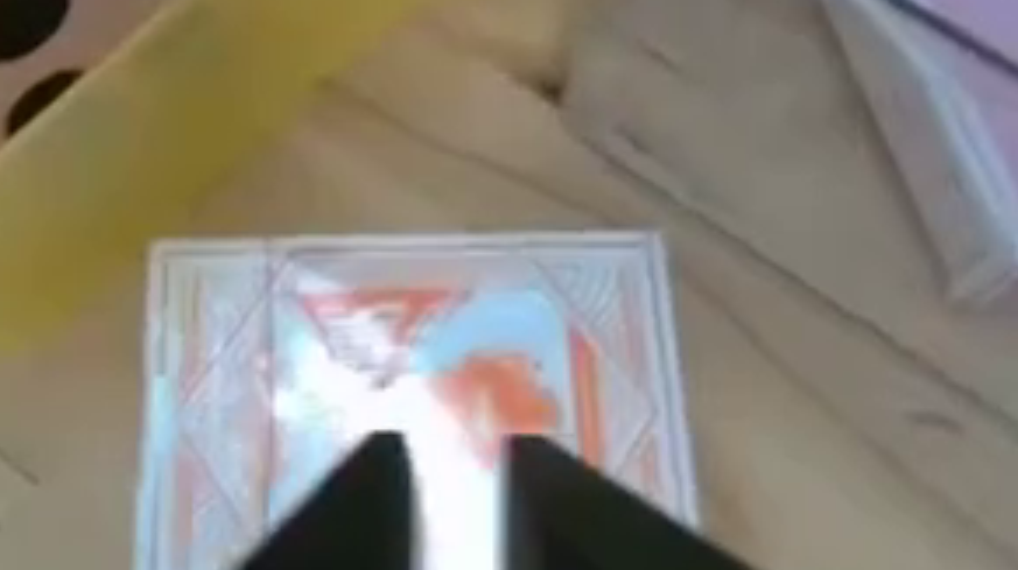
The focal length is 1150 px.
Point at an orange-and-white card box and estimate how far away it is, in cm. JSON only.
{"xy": [442, 337], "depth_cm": 19.4}
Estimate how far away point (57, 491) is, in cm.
20.3
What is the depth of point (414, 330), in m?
0.194
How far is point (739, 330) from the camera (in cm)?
21.4
